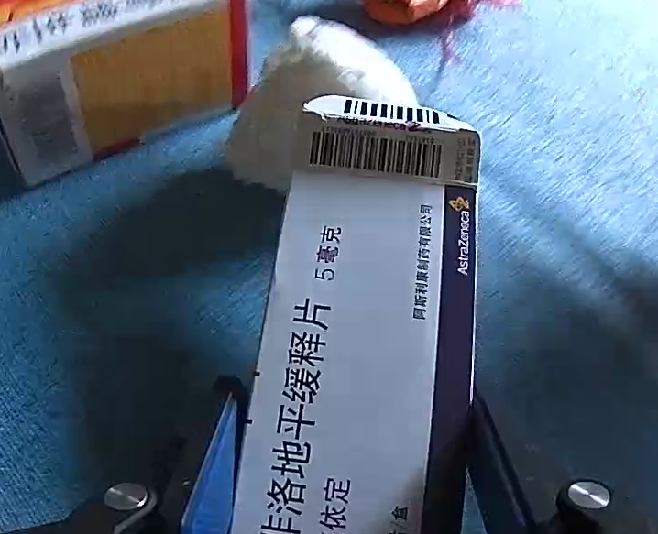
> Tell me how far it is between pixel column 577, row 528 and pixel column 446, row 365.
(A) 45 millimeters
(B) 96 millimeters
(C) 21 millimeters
A
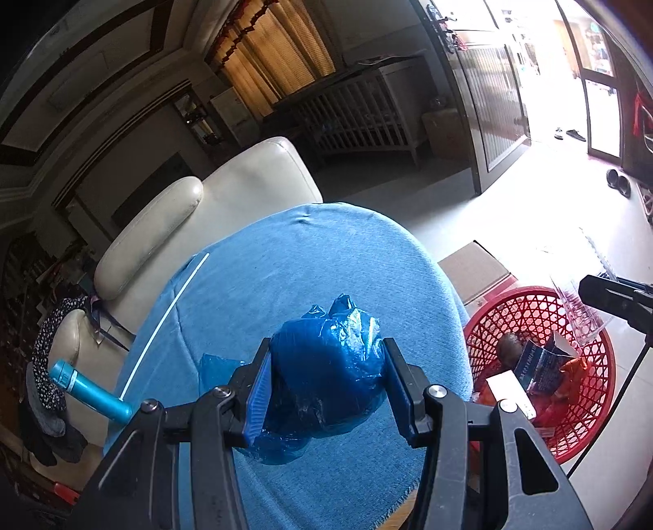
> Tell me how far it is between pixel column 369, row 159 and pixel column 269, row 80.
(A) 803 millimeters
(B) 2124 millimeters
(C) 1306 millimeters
B
